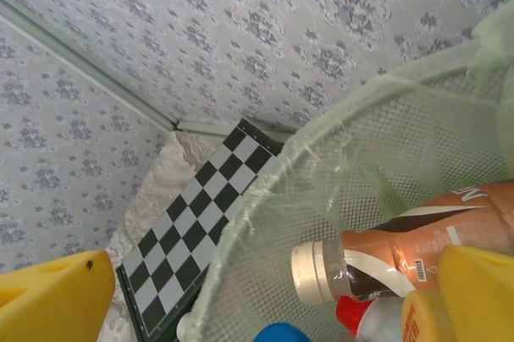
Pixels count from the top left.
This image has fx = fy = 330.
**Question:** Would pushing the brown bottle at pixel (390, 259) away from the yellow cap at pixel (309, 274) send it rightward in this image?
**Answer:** Yes

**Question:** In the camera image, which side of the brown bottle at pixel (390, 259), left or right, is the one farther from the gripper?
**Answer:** Right

